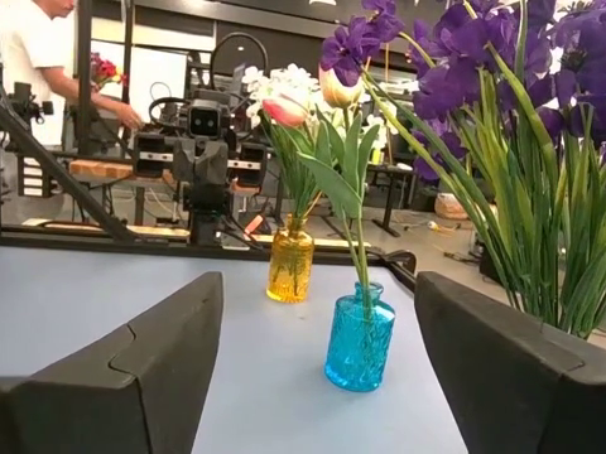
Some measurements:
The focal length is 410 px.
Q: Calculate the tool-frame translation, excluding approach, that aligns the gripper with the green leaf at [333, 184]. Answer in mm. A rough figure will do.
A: right 26 mm, down 38 mm
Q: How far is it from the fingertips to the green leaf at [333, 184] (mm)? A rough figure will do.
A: 254 mm
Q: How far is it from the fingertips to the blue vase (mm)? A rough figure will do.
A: 322 mm
